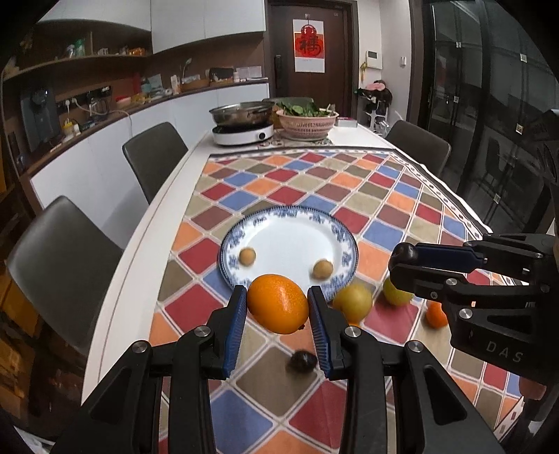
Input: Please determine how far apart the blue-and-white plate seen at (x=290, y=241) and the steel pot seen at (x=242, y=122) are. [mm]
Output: 566mm
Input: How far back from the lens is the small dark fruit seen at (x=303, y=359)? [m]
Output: 0.199m
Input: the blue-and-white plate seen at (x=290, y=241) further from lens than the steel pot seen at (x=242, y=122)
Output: No
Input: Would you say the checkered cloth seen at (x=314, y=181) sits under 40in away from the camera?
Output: Yes
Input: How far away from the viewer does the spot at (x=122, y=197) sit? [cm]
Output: 92.3cm
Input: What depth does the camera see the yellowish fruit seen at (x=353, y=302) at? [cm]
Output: 22.7cm
